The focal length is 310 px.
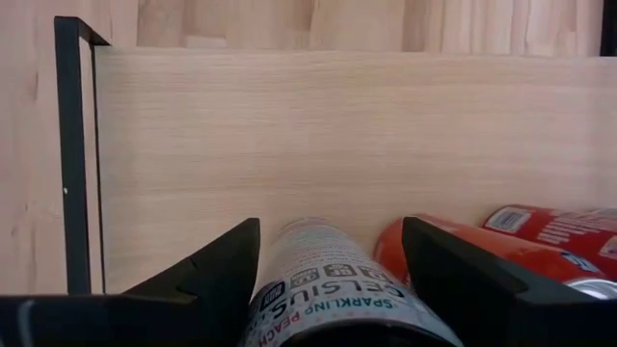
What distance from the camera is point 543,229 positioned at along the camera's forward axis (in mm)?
176

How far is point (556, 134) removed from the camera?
0.24m

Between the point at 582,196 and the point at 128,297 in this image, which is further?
the point at 582,196

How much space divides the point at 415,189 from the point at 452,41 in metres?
0.25

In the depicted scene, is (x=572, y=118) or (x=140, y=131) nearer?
(x=140, y=131)

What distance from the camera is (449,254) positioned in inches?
3.03

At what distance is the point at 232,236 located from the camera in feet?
0.29

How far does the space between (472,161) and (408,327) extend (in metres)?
0.21

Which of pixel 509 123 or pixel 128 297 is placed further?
pixel 509 123

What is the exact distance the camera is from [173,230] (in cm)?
20.1

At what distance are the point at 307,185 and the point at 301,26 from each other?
22.5 centimetres

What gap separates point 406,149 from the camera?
0.730 ft

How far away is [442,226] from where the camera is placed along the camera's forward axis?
18.1 cm

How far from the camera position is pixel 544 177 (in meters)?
0.24

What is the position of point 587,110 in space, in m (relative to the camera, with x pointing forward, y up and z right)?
(0.243, 0.052, 0.220)

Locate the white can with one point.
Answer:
[332,280]

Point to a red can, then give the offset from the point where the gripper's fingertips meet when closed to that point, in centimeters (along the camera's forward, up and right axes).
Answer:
(508, 247), offset (2.1, -1.1, 7.4)

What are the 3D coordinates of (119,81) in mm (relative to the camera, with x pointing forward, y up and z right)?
(194, 59, -117)

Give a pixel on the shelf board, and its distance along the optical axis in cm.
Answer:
[336,135], 21.6 cm

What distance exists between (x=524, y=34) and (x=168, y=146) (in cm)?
44.5
